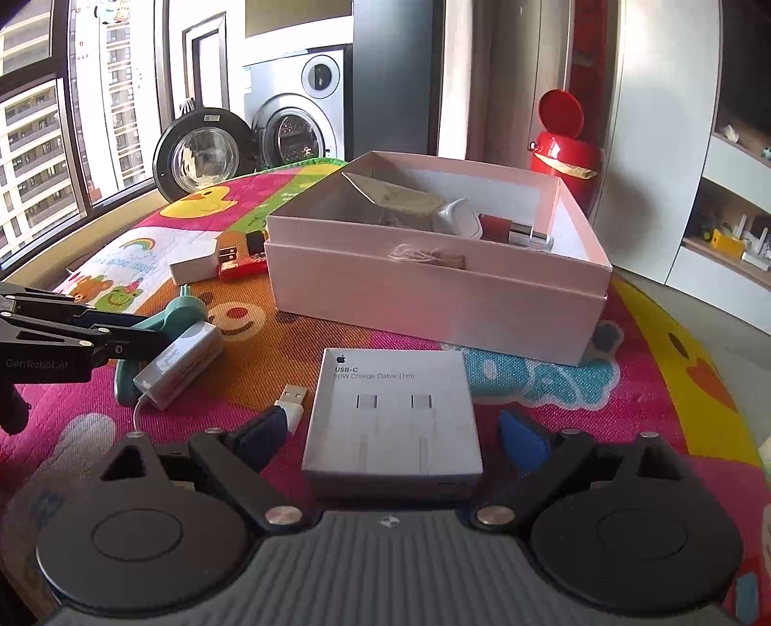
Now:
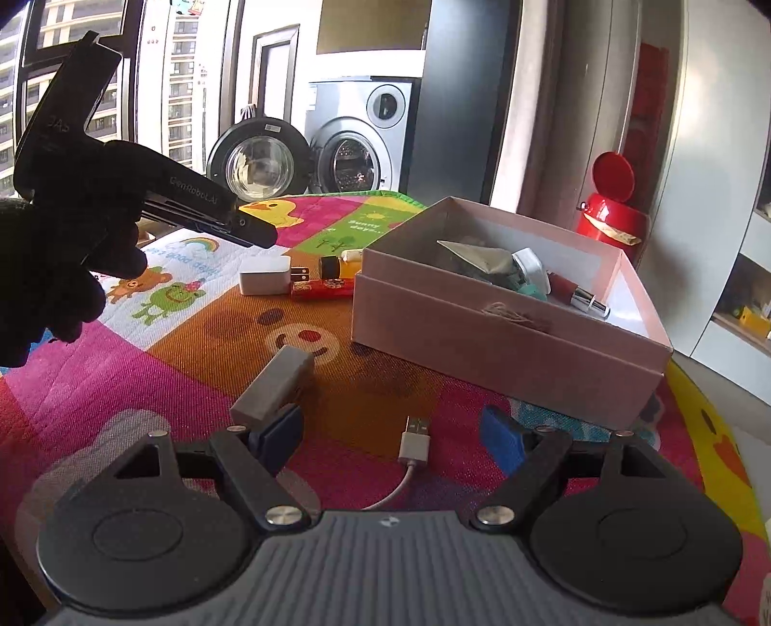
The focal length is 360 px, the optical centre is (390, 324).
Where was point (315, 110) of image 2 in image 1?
[252, 93]
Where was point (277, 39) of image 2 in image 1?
[206, 29]
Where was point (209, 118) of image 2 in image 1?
[151, 119]
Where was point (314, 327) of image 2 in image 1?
[242, 303]
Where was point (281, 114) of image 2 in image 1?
[219, 103]
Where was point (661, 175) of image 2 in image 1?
[611, 107]
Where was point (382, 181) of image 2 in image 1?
[327, 151]
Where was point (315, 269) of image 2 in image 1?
[243, 247]
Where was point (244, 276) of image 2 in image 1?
[173, 267]
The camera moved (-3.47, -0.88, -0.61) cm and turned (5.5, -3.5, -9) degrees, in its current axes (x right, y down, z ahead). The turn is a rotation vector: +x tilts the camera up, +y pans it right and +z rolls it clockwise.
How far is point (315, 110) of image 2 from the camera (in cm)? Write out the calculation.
Match in image 1: (252, 93)
Lens distortion: too large to triangulate
Depth ≈ 143.6 cm
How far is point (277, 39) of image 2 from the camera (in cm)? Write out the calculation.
Match in image 1: (206, 29)
Lens distortion: too large to triangulate
Depth ≈ 144.9 cm
